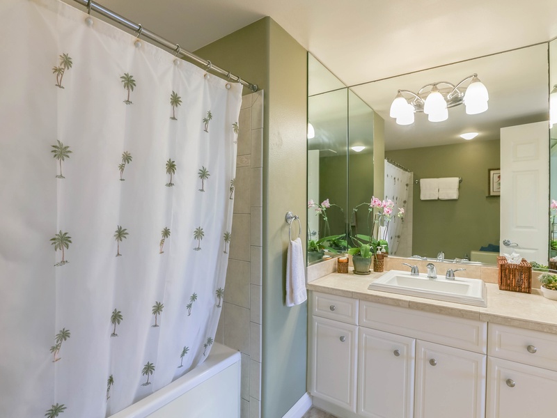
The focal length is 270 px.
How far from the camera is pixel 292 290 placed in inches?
62.5

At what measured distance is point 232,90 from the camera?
4.78 ft

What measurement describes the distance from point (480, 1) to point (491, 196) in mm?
1156

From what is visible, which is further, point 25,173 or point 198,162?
point 198,162

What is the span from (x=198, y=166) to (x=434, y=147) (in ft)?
5.63

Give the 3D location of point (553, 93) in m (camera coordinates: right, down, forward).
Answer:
(1.70, -0.71, 1.61)

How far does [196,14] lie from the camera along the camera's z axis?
1528mm

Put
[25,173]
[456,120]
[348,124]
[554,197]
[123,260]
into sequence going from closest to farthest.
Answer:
[25,173]
[123,260]
[554,197]
[456,120]
[348,124]

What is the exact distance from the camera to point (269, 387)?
1526 mm

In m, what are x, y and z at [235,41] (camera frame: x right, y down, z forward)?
(-0.26, -1.02, 1.67)

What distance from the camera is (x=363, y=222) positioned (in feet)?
7.57

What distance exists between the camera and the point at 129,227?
3.56 ft

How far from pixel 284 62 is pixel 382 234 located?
1.46 m

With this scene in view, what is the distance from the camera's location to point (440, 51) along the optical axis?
1.73 m

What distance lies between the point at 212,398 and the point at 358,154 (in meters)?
2.03

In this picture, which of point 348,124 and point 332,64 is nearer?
point 332,64

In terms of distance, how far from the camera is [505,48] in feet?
5.48

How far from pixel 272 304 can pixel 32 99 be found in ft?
4.30

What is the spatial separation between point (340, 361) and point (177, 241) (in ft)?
4.07

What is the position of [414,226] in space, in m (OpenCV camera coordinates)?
(1.05, 0.14, 2.06)

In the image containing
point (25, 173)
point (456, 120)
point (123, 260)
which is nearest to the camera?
point (25, 173)

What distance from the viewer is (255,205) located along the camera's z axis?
1541 mm
